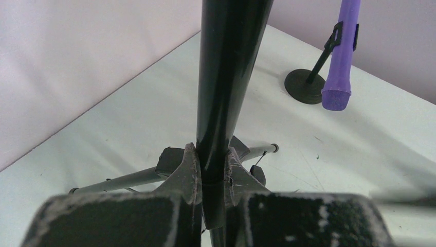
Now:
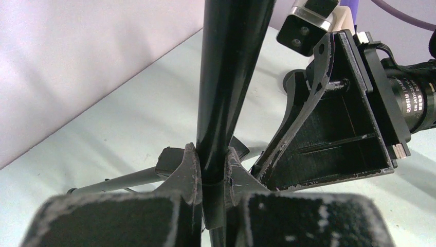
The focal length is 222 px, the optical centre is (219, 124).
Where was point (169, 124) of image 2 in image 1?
[171, 124]
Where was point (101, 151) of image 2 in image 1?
[102, 151]
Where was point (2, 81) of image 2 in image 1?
[5, 82]
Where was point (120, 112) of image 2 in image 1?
[121, 113]
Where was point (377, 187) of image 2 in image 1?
[379, 187]
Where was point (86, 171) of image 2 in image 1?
[87, 171]
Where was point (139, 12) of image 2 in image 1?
[140, 13]
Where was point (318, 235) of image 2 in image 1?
on the gripper
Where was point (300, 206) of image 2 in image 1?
on the gripper
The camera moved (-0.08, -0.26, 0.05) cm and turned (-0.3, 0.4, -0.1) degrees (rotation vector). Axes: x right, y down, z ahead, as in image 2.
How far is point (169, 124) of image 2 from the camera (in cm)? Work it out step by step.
Same point in image 1: (171, 124)
Lens distortion: small
Without the rotation = (171, 124) rotated by (0.3, -0.4, 0.1) degrees = (169, 123)
Parallax in y = 123 - 124 = -1 px, too small to triangulate
Depth ≈ 46.8 cm
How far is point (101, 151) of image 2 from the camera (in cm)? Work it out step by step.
Same point in image 1: (102, 151)
Lens distortion: small
Without the rotation = (102, 151) rotated by (0.3, -0.4, 0.1) degrees = (100, 150)
Parallax in x = 100 - 101 = -1 px, too small to triangulate
Depth ≈ 41.6 cm
